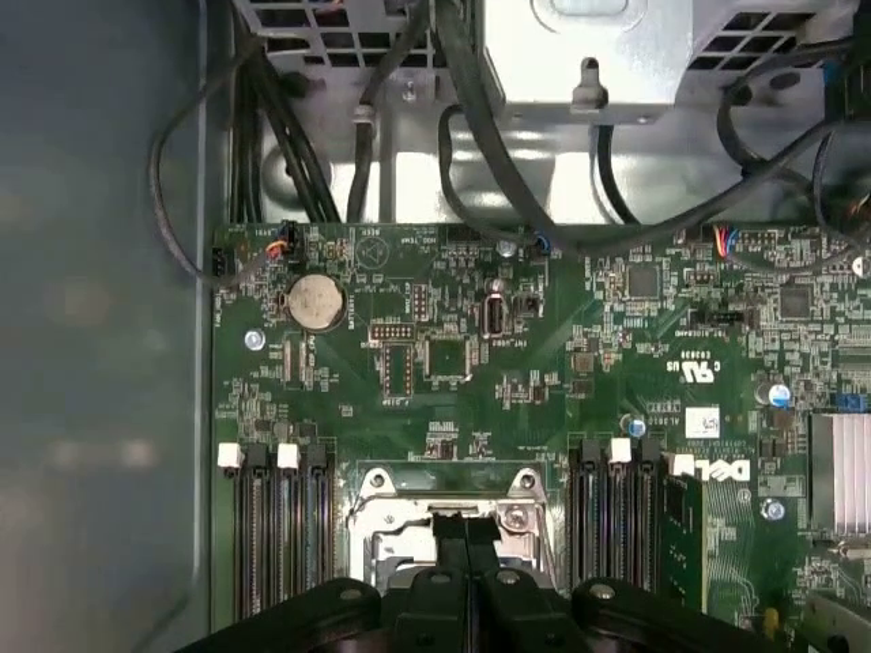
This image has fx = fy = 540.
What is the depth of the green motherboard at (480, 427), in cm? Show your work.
True span ~ 22.8 cm
Endpoints: (214, 422), (840, 436)
Apparent span = sqrt((840 - 214)**2 + (436 - 422)**2) = 626 px
Depth = focal length * true span / apparent span = 540 * 22.8 / 626 = 19.7 cm
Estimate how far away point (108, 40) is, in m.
0.141
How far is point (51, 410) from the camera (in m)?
0.120
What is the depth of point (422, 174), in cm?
21.8
